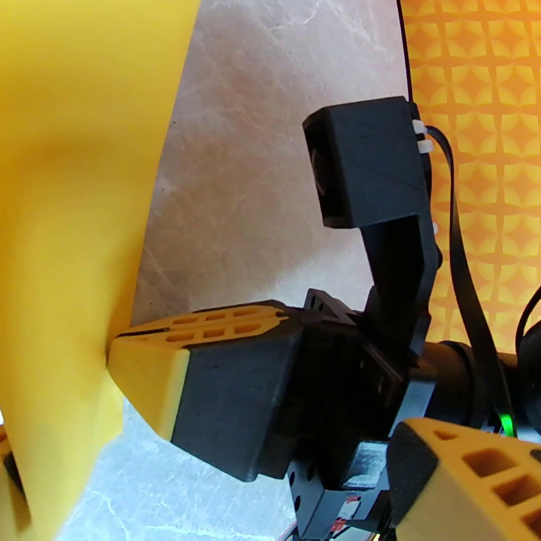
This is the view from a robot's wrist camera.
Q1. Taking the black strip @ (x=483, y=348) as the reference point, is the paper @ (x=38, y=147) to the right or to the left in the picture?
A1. Left.

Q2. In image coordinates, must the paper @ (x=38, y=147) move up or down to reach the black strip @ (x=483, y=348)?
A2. Down.

